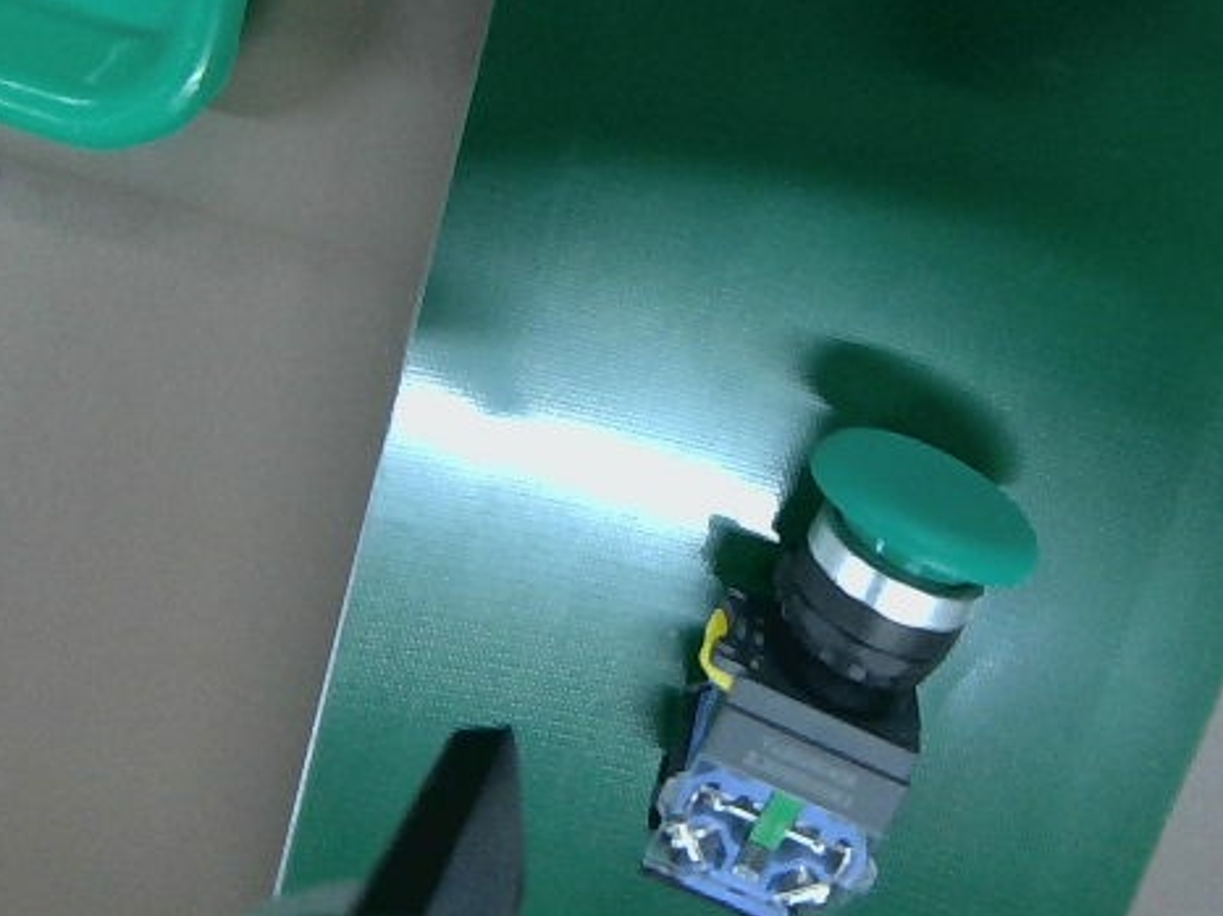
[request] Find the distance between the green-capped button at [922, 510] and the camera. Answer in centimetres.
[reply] 18.3 cm
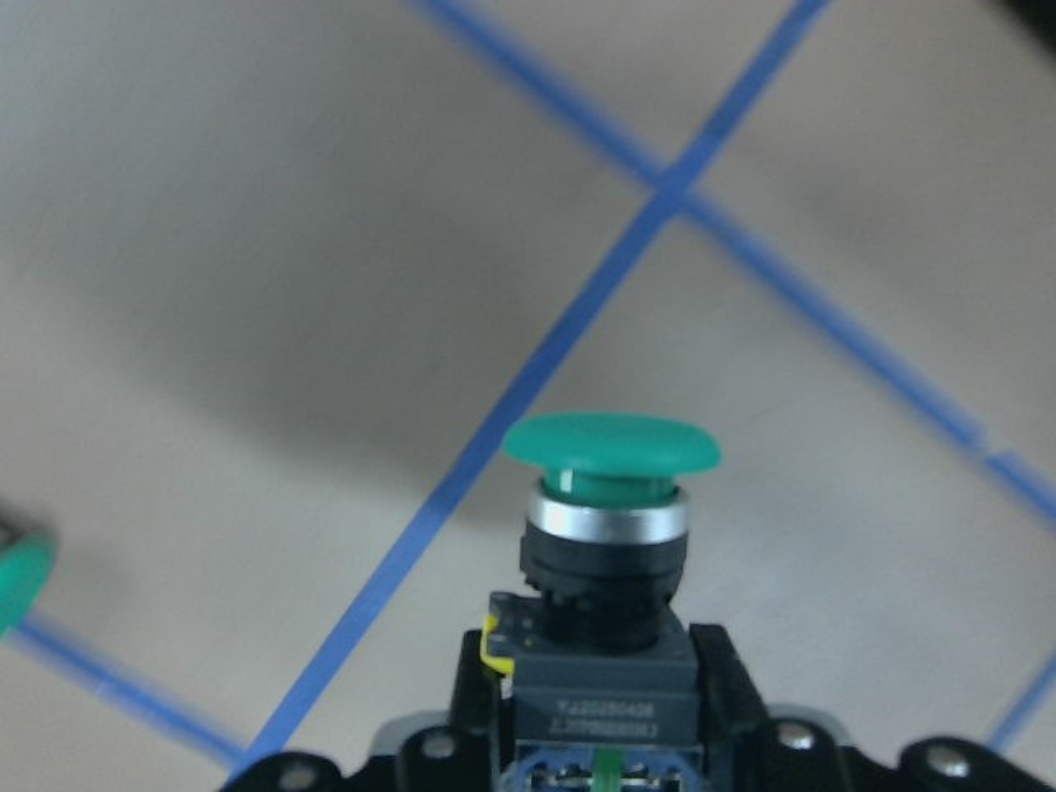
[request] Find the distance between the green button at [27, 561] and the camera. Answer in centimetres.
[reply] 23.2 cm
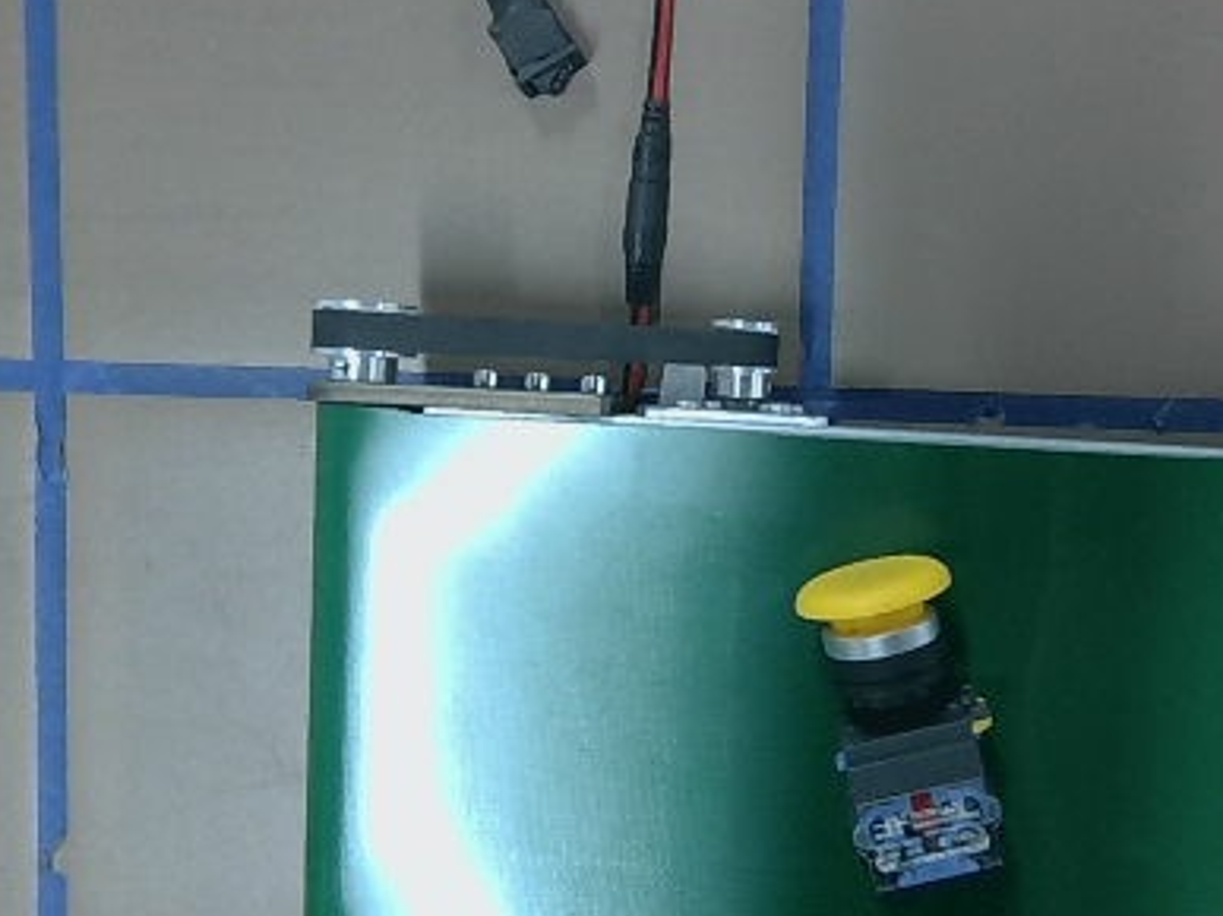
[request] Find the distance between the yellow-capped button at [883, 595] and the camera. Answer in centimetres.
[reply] 36.5 cm
